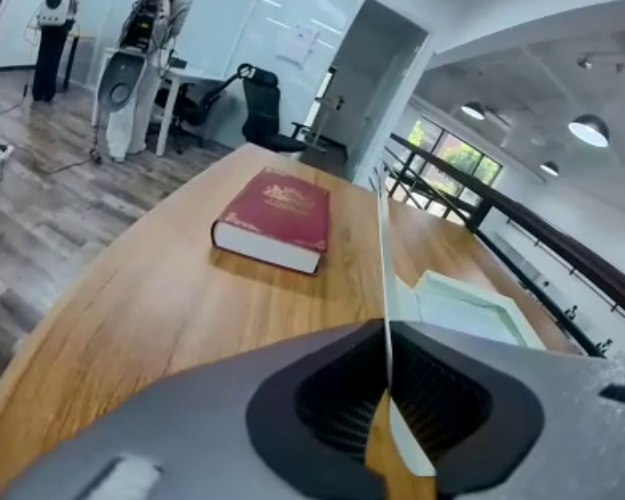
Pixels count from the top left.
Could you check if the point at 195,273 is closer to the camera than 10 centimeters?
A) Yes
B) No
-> B
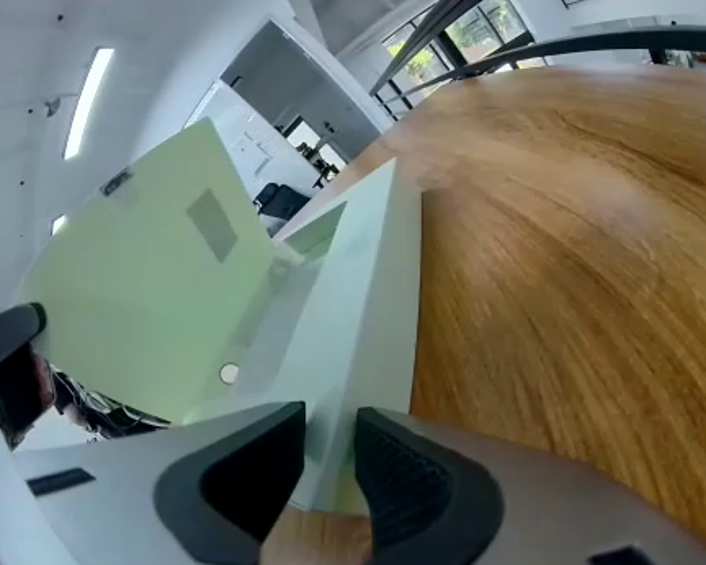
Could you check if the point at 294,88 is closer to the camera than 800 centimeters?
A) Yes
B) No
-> A
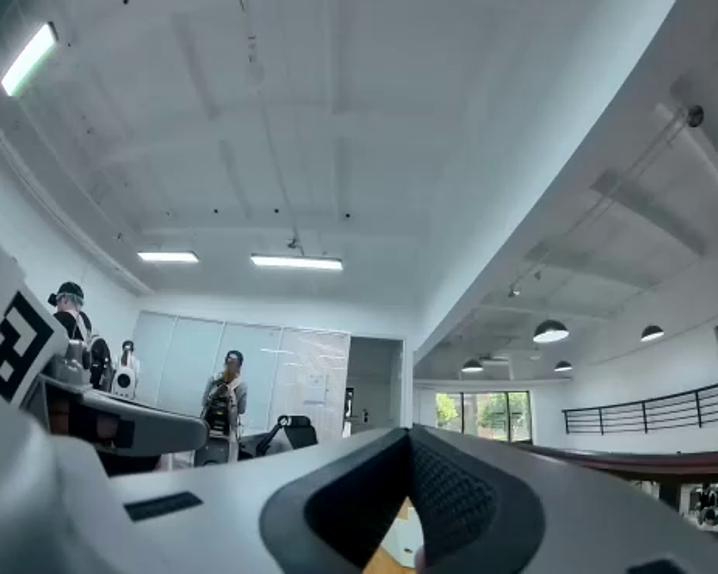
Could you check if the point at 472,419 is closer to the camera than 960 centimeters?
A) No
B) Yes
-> B
